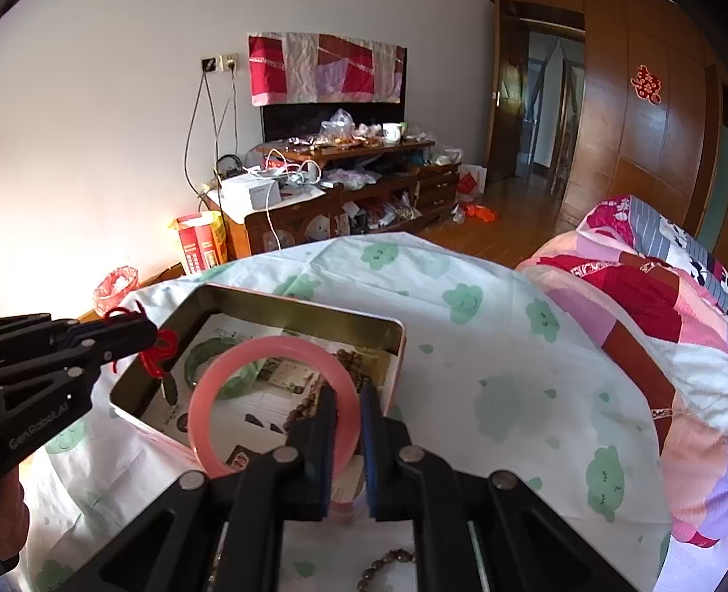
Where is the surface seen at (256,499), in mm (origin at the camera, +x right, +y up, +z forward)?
(-23, -45, 53)

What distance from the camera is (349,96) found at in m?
1.30

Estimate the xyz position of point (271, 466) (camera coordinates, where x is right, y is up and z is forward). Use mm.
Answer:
(-23, -43, 66)

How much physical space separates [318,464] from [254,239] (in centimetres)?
110.2

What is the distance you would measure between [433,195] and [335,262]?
1.54 metres

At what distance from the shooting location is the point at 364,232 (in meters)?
1.51

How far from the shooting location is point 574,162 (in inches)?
81.46

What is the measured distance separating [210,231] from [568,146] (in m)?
4.57

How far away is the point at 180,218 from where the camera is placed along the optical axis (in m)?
1.18

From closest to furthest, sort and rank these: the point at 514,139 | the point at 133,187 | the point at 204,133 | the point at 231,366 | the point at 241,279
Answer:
the point at 231,366 < the point at 241,279 < the point at 133,187 < the point at 204,133 < the point at 514,139

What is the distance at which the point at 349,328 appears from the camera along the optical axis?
0.839 ft

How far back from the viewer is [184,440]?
18.4cm

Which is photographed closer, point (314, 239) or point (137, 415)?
point (137, 415)

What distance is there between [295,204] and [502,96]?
2.62 m

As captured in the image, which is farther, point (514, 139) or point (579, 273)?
point (514, 139)

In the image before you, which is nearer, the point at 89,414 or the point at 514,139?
the point at 89,414

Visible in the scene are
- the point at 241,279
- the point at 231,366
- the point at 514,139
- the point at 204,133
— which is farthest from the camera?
the point at 514,139

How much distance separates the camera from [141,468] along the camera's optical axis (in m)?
0.16

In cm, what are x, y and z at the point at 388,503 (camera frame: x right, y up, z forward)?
(0.7, -4.9, 6.1)

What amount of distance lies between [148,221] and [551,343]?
148.9 centimetres

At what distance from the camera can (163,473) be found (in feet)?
0.52

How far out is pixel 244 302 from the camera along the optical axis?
0.881ft

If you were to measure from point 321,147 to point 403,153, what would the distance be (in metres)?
0.56
